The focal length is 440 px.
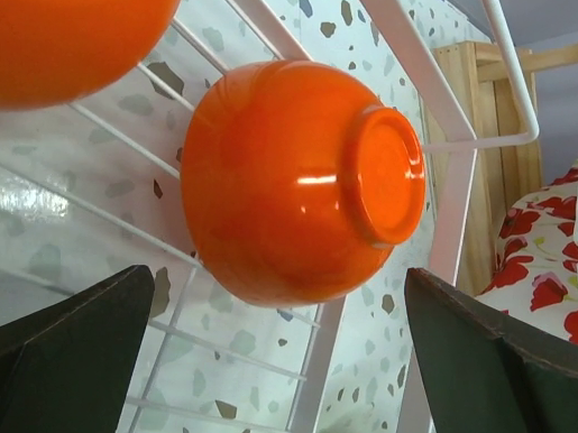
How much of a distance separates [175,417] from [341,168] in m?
0.150

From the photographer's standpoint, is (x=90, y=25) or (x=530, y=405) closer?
(x=530, y=405)

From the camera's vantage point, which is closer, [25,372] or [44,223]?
[25,372]

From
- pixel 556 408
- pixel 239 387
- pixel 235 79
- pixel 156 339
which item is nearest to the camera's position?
pixel 556 408

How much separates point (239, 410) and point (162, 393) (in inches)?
2.11

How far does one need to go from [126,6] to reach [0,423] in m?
0.088

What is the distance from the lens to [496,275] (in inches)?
15.50

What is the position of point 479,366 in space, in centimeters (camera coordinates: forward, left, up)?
(8.8, -3.9, -3.1)

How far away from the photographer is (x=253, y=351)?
252 millimetres

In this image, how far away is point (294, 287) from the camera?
0.156 m

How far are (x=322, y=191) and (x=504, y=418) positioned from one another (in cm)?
8.5

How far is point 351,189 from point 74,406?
3.87 inches

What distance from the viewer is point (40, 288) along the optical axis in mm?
170

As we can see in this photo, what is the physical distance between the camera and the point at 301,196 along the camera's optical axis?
0.143 m

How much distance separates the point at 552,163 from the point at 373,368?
532 millimetres

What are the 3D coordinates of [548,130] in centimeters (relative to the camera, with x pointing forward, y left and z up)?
(68.3, -41.7, 13.8)

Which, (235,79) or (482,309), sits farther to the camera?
(235,79)

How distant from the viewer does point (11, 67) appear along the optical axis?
8.9cm

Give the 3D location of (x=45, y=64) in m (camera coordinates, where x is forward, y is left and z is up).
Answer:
(0.093, 0.052, 0.033)

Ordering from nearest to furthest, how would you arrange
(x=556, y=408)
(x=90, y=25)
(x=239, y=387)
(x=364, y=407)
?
(x=556, y=408), (x=90, y=25), (x=239, y=387), (x=364, y=407)

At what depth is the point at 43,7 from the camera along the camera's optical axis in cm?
8.4

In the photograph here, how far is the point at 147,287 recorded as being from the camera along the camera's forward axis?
0.146 m

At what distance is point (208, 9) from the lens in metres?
0.228
